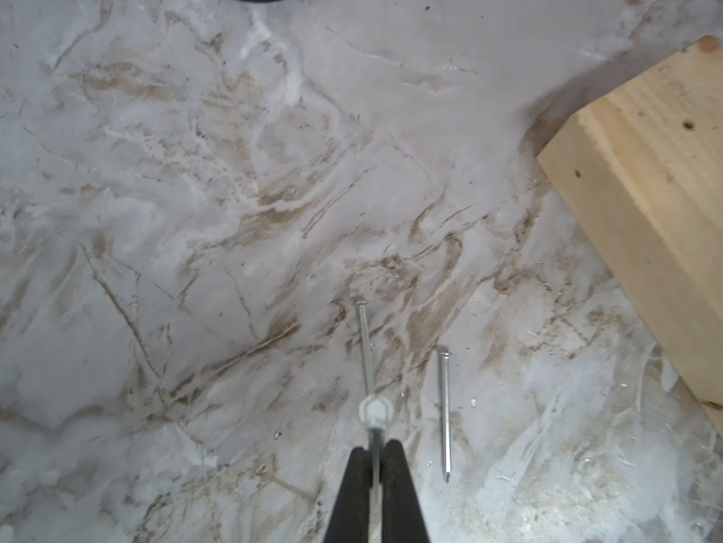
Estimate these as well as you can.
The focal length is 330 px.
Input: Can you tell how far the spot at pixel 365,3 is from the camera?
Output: 21.7 centimeters from the camera.
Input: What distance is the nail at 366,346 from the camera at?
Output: About 17.5 centimeters.
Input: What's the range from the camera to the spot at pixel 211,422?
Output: Its depth is about 17.6 centimeters.
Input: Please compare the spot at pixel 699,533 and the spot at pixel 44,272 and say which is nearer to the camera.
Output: It's the spot at pixel 699,533.
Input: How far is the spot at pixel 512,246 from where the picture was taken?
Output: I'd say 18.4 centimeters.
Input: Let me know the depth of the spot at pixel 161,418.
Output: It's about 17.8 centimeters away.
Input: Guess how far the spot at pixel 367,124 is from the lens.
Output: Its depth is about 20.2 centimeters.
